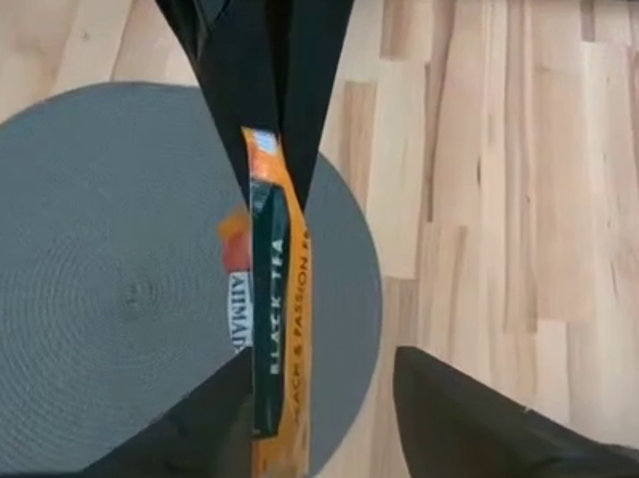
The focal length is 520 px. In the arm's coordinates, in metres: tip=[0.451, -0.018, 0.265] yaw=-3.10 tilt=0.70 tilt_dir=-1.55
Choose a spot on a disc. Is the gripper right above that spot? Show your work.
Disc: at (36, 293)
Going straight down, the gripper lands at: (293, 435)
Gap right in the image ≈ -0.193 m
Gap up in the image ≈ 0.101 m
Image right, in the arm's axes = (cos(yaw), sin(yaw)) = (cos(-3.10), sin(-3.10)) = (-0.999, -0.042)
Image up, in the arm's axes = (-sin(yaw), cos(yaw)) = (0.042, -0.999)
Move = gap right × image right + gap up × image up = -0.193 × (-0.999, -0.042) + 0.101 × (0.042, -0.999) = (0.197, -0.093) m
Target = tip + move = (0.451, -0.018) + (0.197, -0.093) = (0.648, -0.111) m
Length of the move = √(0.197² + (-0.093)²) = 0.218 m
Lined up (within 0.02 m)? 0.218 ≥ 0.02, so no
